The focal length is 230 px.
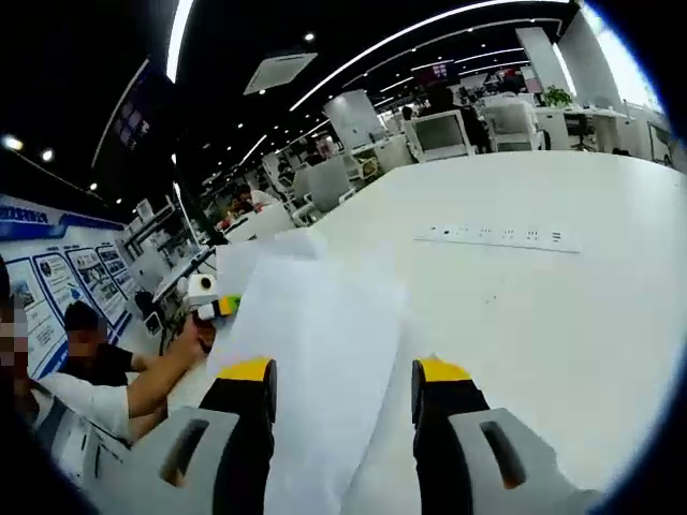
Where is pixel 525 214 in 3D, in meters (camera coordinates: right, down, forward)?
(0.315, -0.081, 0.294)

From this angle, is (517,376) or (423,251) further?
(423,251)

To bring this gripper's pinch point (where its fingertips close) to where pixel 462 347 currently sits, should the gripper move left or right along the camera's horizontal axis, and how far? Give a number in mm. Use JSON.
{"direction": "right", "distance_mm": 104}

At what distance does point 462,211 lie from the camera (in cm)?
39.9

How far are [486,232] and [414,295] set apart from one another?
168 millimetres

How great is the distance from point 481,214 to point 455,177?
268 mm

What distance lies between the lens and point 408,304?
0.898 feet

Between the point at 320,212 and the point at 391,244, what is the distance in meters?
1.965

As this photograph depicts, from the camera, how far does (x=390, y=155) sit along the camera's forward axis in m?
3.371

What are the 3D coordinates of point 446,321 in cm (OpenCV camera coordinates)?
(11.2, 6.6, 22.4)

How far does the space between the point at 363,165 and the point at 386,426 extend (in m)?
3.653

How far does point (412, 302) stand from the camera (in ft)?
0.899

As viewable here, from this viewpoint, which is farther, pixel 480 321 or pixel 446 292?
pixel 446 292

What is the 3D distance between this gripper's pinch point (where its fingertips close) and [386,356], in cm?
10.3

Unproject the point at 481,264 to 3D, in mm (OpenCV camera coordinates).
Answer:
(184, 5, 264)

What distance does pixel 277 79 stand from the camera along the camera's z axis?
257.5cm

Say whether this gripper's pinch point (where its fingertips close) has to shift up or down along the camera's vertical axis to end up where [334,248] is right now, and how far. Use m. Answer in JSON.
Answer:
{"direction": "up", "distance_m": 0.084}

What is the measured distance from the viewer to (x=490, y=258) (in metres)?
0.264

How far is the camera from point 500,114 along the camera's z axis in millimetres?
1343

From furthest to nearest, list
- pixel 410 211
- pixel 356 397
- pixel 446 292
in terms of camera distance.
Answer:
pixel 410 211, pixel 446 292, pixel 356 397

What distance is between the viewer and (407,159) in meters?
3.445

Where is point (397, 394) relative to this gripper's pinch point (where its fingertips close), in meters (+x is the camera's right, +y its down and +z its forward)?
(0.039, 0.069, 0.052)

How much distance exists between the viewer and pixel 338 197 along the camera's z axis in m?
2.109

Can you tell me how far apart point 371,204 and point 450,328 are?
0.528 meters

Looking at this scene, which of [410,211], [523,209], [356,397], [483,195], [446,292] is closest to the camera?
[356,397]

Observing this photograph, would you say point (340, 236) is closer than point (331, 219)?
Yes

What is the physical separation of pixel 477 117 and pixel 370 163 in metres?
2.111
